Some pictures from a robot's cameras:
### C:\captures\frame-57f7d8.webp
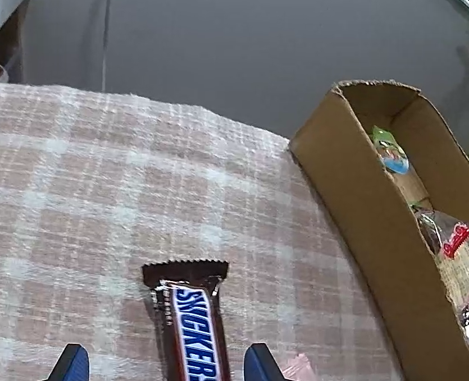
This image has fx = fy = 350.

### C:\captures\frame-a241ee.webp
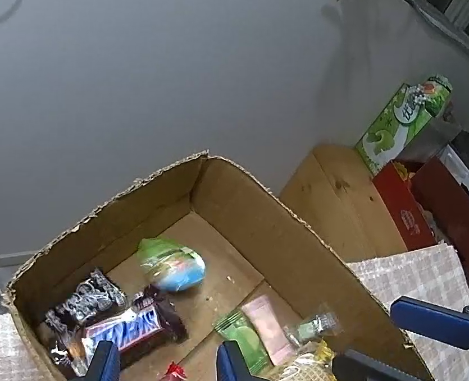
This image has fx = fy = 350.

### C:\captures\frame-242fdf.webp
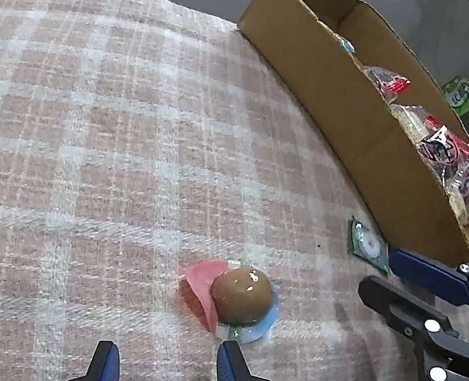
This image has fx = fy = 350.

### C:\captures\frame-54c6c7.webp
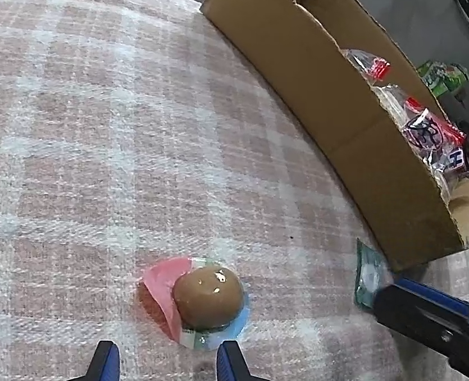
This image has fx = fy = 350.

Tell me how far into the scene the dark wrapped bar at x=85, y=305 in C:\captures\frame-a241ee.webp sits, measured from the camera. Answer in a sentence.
The camera is 18.5 cm from the dark wrapped bar at x=85, y=305 in C:\captures\frame-a241ee.webp.
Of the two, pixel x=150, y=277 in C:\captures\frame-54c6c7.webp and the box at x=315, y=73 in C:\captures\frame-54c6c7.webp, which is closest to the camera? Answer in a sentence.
The nearer one is pixel x=150, y=277 in C:\captures\frame-54c6c7.webp.
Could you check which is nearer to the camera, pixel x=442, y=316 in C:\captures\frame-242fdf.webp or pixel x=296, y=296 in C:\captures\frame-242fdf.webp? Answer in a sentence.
It's pixel x=442, y=316 in C:\captures\frame-242fdf.webp.
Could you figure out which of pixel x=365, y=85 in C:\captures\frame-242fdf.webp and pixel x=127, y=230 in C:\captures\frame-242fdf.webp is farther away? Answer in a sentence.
Pixel x=365, y=85 in C:\captures\frame-242fdf.webp lies farther out.
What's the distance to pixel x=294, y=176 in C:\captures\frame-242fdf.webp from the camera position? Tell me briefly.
Roughly 21.7 cm from the viewpoint.
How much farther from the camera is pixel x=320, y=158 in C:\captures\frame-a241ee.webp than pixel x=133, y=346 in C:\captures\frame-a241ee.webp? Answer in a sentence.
Pixel x=320, y=158 in C:\captures\frame-a241ee.webp sits 67.6 cm further back.
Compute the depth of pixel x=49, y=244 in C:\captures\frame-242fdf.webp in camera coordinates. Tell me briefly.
12.6 cm or so.
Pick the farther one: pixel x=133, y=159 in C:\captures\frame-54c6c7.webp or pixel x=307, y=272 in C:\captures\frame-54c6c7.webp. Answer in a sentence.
Pixel x=307, y=272 in C:\captures\frame-54c6c7.webp lies farther out.
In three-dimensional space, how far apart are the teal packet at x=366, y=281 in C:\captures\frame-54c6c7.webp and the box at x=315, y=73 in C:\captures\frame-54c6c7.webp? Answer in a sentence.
My estimate is 13.5 cm.
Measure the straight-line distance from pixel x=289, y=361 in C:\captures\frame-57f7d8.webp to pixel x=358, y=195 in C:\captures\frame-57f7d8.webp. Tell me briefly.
Straight line: 10.8 cm.
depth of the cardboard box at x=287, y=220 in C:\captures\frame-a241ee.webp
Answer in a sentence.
I'd say 23.0 cm.
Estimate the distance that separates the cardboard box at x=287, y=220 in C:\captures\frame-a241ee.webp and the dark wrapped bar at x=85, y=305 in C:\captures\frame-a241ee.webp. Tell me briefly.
Roughly 14.1 cm.
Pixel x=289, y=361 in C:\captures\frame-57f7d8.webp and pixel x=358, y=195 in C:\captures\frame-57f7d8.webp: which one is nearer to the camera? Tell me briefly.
Pixel x=289, y=361 in C:\captures\frame-57f7d8.webp.
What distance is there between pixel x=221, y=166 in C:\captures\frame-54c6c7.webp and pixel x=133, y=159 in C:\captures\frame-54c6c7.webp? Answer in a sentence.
The distance is about 4.7 cm.
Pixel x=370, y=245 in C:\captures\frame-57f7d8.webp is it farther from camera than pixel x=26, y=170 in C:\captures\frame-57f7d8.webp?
yes
